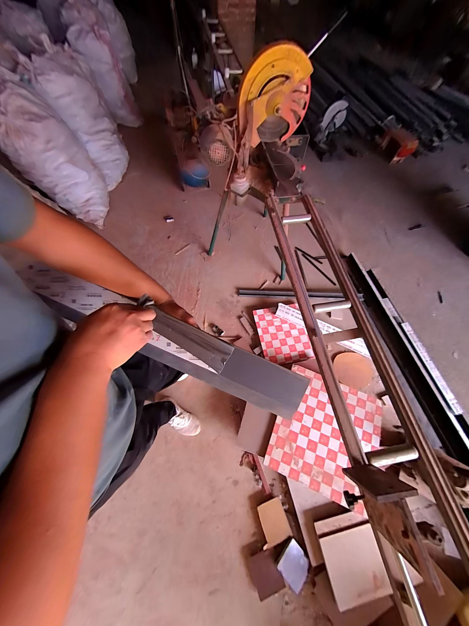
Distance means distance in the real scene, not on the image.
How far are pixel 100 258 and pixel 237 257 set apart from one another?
1493 mm

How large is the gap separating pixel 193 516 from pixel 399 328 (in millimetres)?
1743

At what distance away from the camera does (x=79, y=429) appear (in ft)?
0.731

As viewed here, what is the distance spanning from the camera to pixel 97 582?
3.174ft

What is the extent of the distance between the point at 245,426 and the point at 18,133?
2504 mm

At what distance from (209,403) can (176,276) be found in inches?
41.53

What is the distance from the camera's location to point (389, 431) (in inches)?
49.87

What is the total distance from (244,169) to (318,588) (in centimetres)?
211.5

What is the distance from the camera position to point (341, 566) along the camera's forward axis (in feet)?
3.082

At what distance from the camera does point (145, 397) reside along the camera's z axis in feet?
1.860

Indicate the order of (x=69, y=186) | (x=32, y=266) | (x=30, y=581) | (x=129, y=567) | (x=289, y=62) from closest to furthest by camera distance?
(x=30, y=581) < (x=32, y=266) < (x=289, y=62) < (x=129, y=567) < (x=69, y=186)

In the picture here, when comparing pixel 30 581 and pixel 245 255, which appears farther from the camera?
pixel 245 255

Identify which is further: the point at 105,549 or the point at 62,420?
the point at 105,549

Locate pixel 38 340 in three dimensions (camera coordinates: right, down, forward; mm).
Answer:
(-234, 33, 246)

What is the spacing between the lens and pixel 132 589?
3.128ft

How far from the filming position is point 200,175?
204.8 cm

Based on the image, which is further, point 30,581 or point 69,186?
point 69,186

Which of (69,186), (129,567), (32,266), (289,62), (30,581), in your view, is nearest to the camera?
(30,581)

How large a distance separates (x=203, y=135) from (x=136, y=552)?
6.513 feet

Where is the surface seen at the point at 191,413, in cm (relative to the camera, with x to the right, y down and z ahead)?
(-26.2, 61.4, 125.0)

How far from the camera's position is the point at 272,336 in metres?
1.432

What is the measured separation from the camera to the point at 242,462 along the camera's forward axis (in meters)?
1.152

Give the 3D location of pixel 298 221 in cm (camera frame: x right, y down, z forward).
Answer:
(32.9, -46.8, 103.7)
